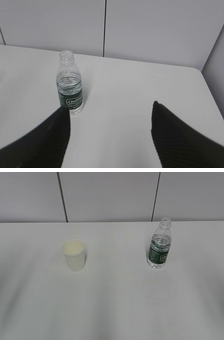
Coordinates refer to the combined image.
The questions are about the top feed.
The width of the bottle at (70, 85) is 2.3 inches.
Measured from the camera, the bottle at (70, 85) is 15.8 inches away.
